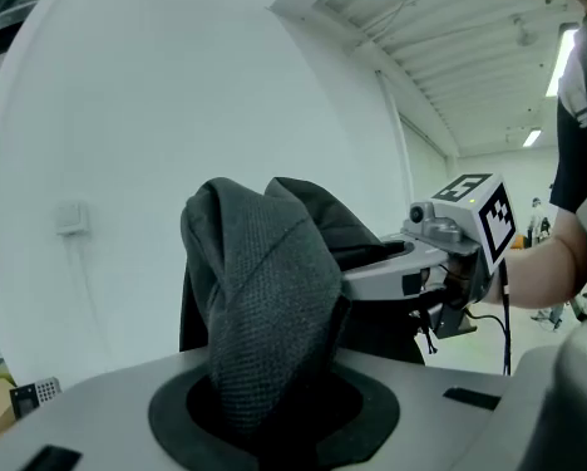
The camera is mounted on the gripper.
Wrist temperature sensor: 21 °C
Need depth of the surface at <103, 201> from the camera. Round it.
Roughly 14 inches

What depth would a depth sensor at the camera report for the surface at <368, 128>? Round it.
Roughly 45 inches

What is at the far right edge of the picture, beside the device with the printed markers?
It is a person's arm.

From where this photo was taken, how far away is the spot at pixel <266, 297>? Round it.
Roughly 3 inches

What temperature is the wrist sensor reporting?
21 °C

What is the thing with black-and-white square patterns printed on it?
A hand-held gripper with markers

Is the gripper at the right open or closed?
It looks closed on the dark fabric.

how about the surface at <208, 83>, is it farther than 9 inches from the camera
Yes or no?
Yes

